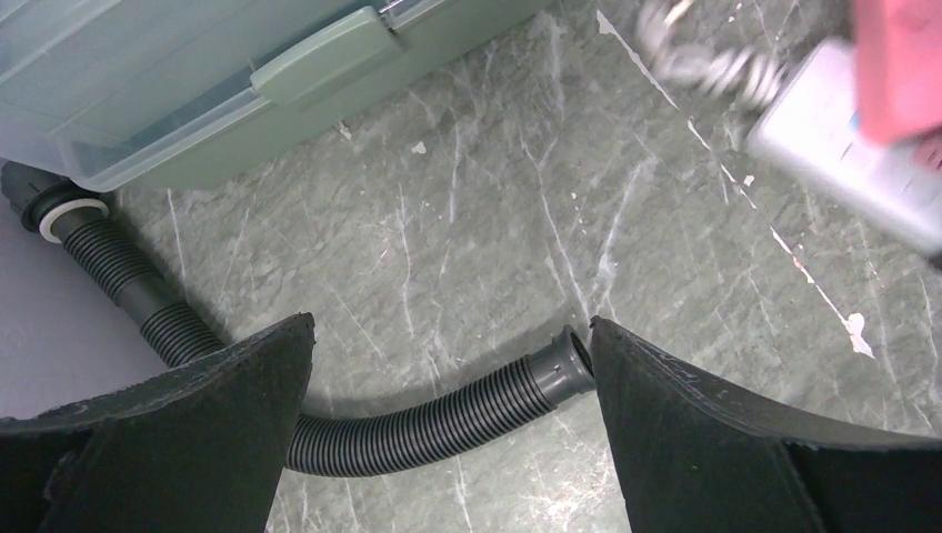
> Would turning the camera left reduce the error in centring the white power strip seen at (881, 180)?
no
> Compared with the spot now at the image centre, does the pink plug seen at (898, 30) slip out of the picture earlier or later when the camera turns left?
earlier
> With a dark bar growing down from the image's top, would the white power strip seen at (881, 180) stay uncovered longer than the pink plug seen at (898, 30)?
yes
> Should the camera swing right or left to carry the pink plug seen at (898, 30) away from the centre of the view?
left
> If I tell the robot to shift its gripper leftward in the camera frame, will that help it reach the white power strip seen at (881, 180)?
no
